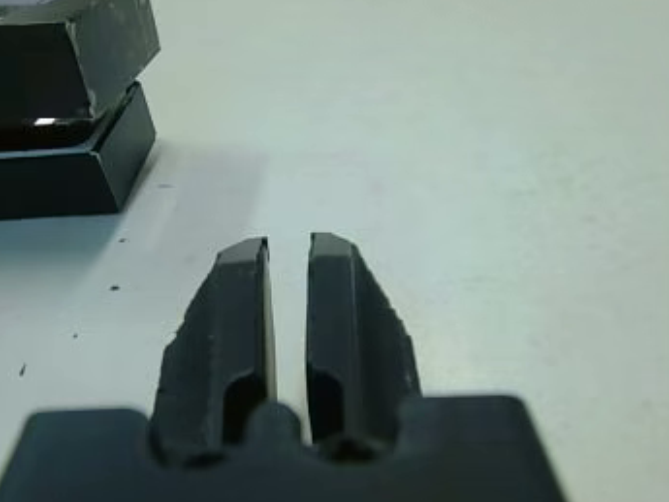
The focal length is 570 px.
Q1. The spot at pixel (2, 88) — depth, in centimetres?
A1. It's roughly 18.2cm from the lens.

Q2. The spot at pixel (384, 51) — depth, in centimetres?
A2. It's roughly 28.4cm from the lens.

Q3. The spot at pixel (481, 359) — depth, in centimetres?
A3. It's roughly 15.0cm from the lens.

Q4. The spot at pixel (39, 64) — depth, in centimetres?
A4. It's roughly 17.6cm from the lens.

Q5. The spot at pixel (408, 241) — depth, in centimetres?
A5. It's roughly 18.5cm from the lens.

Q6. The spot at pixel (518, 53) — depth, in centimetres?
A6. It's roughly 26.9cm from the lens.

